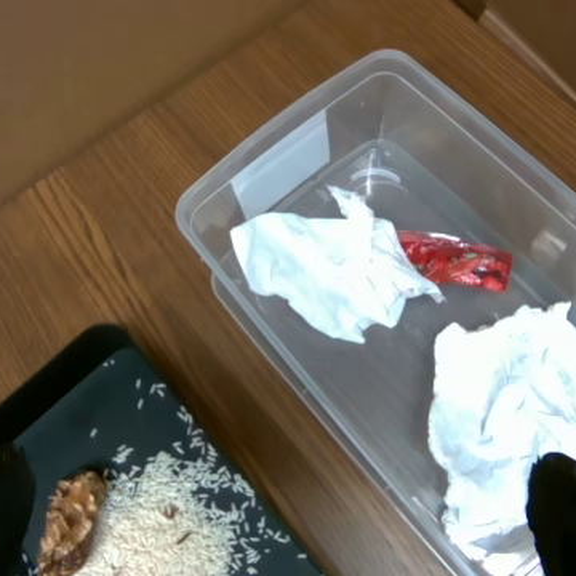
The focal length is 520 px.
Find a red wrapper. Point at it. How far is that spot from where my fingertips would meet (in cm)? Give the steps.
Where the fingertips would meet: at (278, 474), depth ≈ 9.5 cm
Red wrapper: at (453, 261), depth ≈ 37.3 cm
Ahead = object depth - fingertip depth = 37.3 - 9.5 = 27.8 cm
Right of the fingertips ≈ 12.3 cm
Down from the fingertips ≈ -5.5 cm
Total distance = sqrt(ahead^2 + right^2 + down^2) = sqrt(27.8^2 + 12.3^2 + (-5.5)^2) = 30.9 cm
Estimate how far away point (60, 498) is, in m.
0.351
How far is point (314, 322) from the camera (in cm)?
35.7
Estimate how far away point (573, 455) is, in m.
0.328
